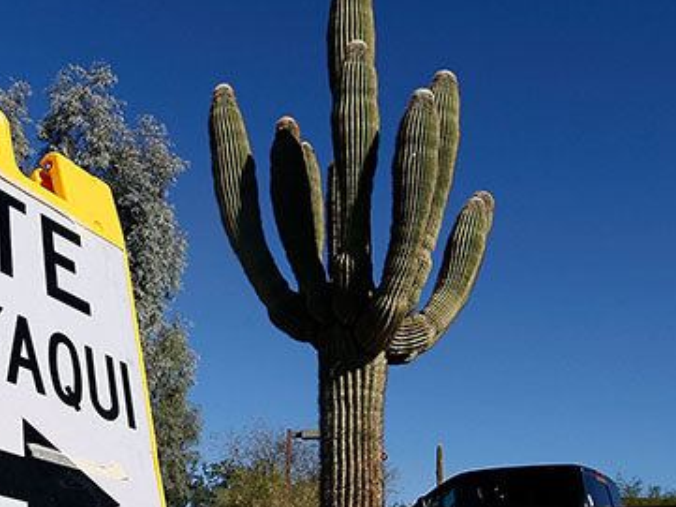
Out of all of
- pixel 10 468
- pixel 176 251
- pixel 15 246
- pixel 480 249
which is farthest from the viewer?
pixel 176 251

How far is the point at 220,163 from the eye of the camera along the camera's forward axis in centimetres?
859

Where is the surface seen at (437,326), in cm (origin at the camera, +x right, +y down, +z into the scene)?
(91, 68, 850)

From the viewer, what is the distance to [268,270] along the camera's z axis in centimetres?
834

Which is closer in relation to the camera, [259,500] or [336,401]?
[336,401]

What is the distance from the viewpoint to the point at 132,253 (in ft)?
58.9

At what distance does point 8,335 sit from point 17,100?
60.3ft

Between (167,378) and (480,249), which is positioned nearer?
(480,249)

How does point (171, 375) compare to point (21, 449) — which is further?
point (171, 375)

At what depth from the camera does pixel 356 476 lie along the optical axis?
7.45 m

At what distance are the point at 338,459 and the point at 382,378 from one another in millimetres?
793

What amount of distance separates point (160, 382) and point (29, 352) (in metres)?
17.8

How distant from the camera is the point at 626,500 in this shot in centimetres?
2694

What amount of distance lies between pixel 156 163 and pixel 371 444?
12213mm

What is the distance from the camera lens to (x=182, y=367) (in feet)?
62.1

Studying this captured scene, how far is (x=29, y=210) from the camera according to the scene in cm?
147

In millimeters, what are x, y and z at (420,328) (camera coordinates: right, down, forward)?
(735, 681, 8246)

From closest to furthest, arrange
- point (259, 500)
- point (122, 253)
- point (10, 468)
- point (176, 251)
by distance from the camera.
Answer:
point (10, 468) < point (122, 253) < point (259, 500) < point (176, 251)

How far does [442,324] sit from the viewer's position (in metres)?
8.57

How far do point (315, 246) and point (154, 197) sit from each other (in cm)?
1092

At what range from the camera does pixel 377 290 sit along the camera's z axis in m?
7.50

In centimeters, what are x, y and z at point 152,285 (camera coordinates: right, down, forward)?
(-376, 65, 1797)

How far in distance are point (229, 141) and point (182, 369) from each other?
11202 mm
